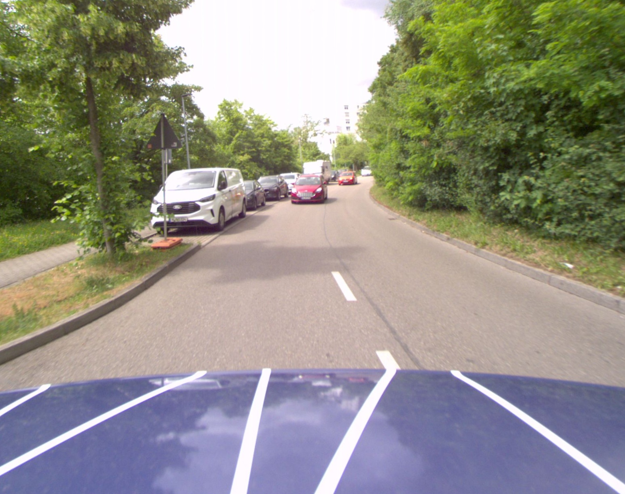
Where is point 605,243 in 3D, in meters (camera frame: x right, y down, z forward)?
(3.82, -0.11, 5.48)

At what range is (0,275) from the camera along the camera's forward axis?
6.54 metres

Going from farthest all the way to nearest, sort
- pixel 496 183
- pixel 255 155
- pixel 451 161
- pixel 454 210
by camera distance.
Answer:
pixel 255 155 → pixel 454 210 → pixel 451 161 → pixel 496 183

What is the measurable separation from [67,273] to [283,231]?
6.54 m

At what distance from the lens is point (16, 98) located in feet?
18.0

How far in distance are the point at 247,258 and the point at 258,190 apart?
33.6 ft

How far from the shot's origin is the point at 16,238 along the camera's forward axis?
9.08 m

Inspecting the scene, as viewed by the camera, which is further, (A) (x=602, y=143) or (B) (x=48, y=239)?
(B) (x=48, y=239)

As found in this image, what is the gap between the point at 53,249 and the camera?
887 cm

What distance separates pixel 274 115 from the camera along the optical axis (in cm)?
4498

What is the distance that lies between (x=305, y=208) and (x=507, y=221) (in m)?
12.5

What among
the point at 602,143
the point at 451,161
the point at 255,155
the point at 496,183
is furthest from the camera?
the point at 255,155

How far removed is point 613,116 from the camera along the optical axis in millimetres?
4619

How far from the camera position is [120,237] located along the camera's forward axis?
6.21 meters

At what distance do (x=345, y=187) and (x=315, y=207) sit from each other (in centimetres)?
1860

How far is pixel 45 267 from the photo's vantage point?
7.16 metres

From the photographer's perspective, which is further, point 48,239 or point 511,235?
point 48,239

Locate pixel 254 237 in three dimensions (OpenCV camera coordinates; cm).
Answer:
(-174, -28, 1056)

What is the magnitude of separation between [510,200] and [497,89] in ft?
7.42

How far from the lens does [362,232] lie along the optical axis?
1162cm

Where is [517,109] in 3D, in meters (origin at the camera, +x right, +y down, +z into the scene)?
(3.14, -2.15, 5.90)

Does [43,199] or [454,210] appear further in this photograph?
[43,199]

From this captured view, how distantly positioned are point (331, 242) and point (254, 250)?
224 centimetres
